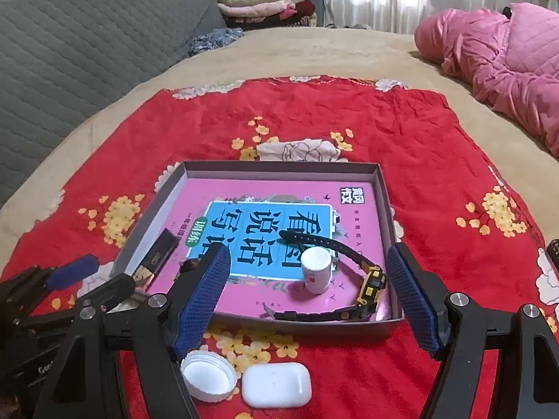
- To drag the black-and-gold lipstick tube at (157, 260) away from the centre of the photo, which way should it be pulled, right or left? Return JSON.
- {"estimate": "left"}
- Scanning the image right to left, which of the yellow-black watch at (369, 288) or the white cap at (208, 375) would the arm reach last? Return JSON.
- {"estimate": "the white cap"}
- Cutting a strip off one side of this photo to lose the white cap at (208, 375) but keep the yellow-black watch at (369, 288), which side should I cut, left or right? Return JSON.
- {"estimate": "left"}
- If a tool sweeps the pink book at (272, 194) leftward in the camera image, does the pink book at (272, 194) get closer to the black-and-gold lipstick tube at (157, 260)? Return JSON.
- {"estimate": "yes"}
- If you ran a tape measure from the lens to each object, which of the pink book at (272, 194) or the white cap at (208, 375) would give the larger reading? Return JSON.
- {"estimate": "the pink book"}
